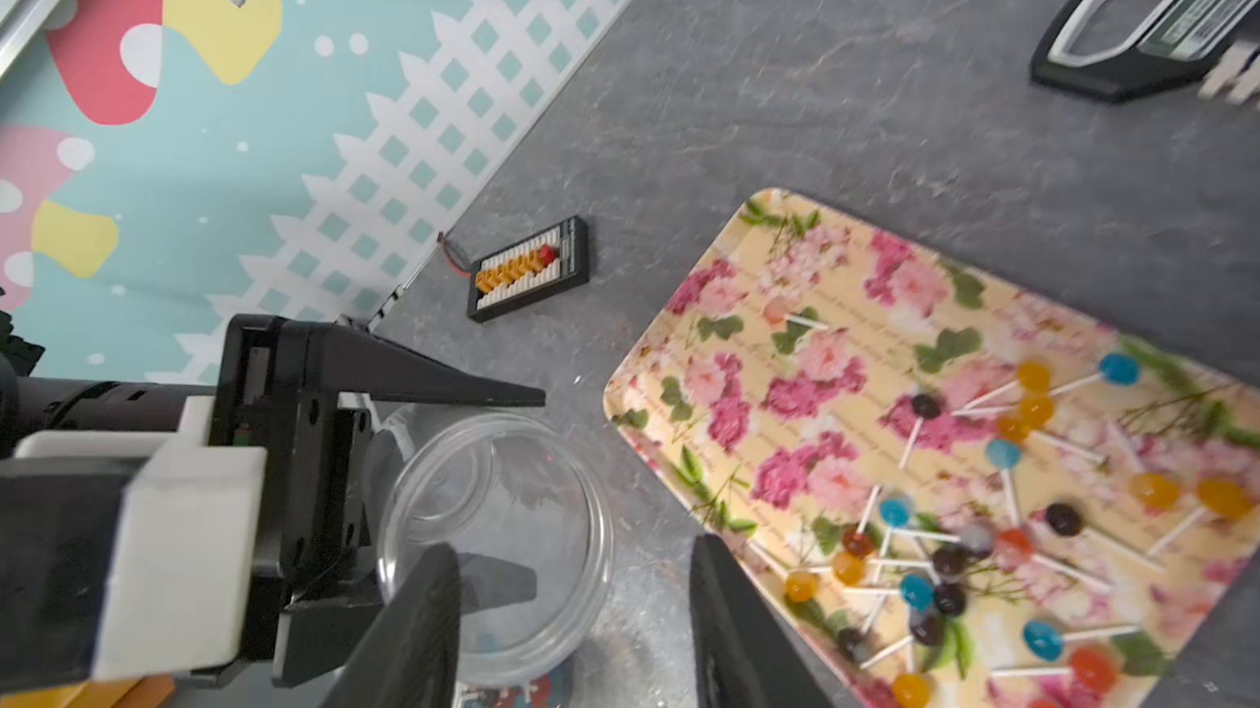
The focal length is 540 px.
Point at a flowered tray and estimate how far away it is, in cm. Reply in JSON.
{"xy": [765, 412], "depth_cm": 36.1}
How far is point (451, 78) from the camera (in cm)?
69.5
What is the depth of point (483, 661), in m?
0.12
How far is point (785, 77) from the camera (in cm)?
48.5
